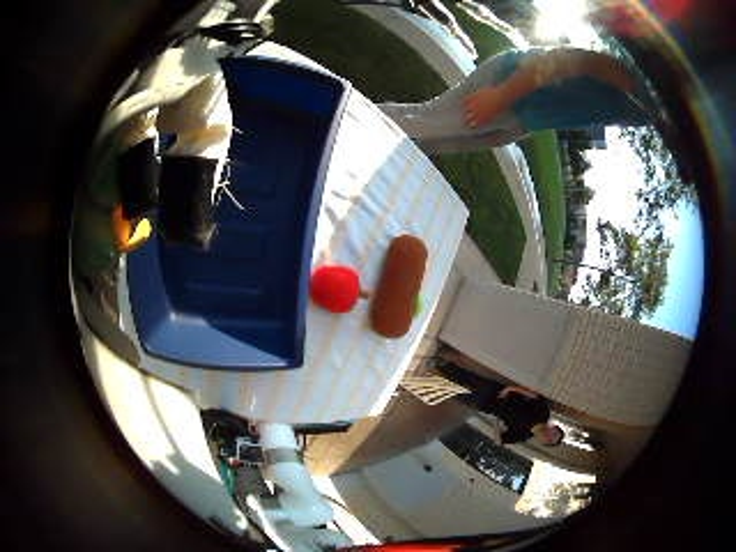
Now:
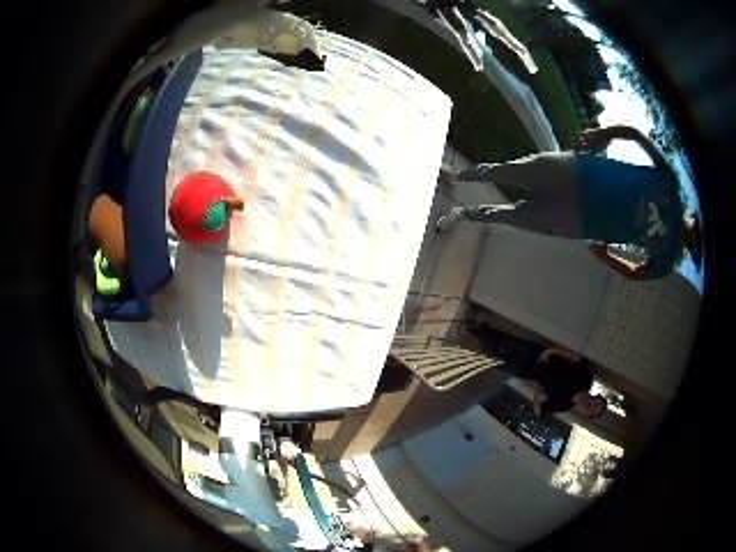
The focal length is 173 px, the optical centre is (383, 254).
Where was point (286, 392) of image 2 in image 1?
[334, 404]
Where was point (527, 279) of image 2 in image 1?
[493, 326]
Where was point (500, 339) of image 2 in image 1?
[464, 376]
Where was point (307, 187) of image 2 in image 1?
hidden
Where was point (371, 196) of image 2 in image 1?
hidden
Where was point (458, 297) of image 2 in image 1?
[430, 337]
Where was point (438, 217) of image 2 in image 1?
hidden
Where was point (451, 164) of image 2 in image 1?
hidden
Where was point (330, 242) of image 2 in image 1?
hidden
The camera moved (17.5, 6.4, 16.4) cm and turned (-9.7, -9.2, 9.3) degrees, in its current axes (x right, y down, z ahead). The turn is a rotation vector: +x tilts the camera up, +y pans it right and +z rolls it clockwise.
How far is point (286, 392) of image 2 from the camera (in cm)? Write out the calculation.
In image 1: (334, 404)
Lens distortion: too large to triangulate
Estimated depth: about 23.9 cm
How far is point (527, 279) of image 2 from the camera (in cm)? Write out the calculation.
In image 1: (493, 326)
Lens distortion: too large to triangulate
Estimated depth: about 115.8 cm
